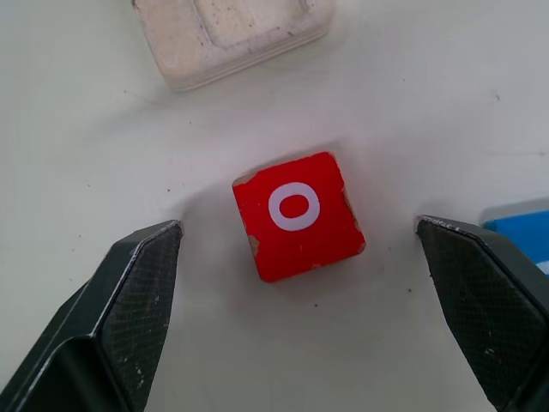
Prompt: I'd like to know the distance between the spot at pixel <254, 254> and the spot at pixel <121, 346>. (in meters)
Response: 0.045m

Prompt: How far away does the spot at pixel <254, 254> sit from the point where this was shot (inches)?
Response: 3.9in

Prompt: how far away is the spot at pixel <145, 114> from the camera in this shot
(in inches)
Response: 4.5in

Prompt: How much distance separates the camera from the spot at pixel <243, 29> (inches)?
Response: 4.2in

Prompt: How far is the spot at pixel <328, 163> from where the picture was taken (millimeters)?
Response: 101mm

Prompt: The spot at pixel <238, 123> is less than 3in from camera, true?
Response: No

